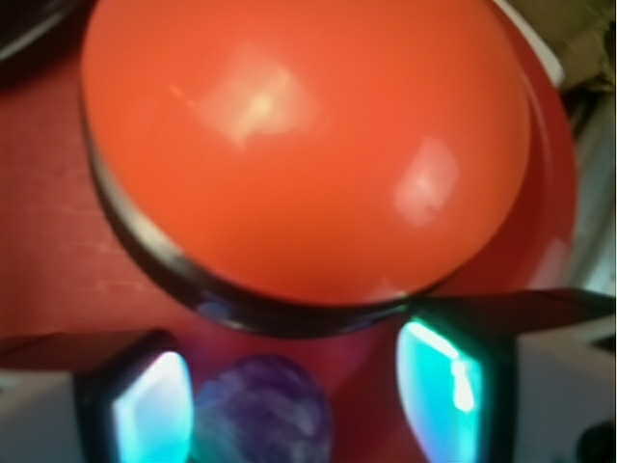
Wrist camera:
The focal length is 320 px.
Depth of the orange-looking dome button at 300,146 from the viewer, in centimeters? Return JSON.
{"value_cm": 4.3}
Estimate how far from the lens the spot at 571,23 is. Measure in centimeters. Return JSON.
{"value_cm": 10.0}
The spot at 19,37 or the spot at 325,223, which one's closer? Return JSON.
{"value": "spot at 325,223"}
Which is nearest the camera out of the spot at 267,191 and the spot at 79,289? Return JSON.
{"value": "spot at 267,191"}
